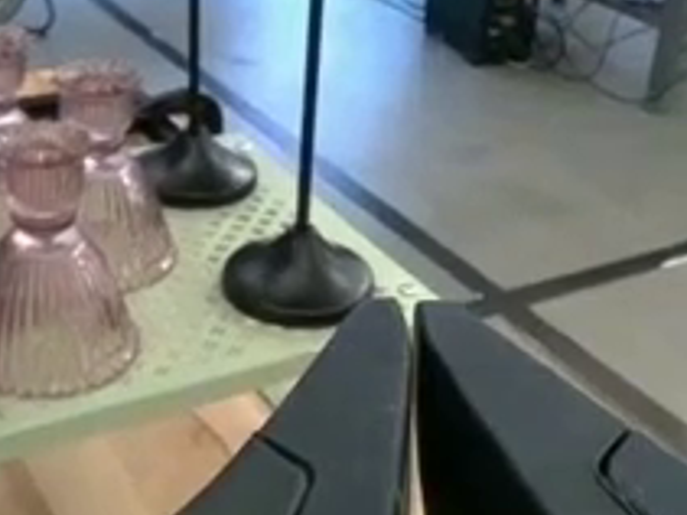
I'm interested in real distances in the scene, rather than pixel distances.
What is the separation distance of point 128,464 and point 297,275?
0.586 feet

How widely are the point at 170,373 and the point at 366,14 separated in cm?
392.6

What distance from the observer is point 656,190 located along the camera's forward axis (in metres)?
2.938

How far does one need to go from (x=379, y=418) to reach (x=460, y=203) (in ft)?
8.986

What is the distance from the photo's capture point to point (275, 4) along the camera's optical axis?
419.3 centimetres

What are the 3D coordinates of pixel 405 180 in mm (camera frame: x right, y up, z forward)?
(168, 213, 2894)

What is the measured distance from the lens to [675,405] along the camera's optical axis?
2.090 metres

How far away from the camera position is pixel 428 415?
0.093 meters

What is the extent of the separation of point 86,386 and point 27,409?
0.023 m

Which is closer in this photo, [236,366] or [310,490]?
[310,490]

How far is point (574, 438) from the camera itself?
75mm

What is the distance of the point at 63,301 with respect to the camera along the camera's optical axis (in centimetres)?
39.3

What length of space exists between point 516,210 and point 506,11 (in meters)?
1.148

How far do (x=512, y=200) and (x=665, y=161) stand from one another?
0.592 metres

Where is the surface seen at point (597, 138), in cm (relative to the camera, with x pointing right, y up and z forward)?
(77.8, 36.7, 323.6)

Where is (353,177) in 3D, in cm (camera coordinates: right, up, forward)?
(2.6, 22.2, 289.4)

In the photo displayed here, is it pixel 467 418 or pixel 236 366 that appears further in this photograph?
pixel 236 366

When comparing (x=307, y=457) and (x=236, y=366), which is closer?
(x=307, y=457)

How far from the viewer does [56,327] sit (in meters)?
0.393

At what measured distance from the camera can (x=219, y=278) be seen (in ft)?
1.561

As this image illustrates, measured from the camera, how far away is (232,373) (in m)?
0.422
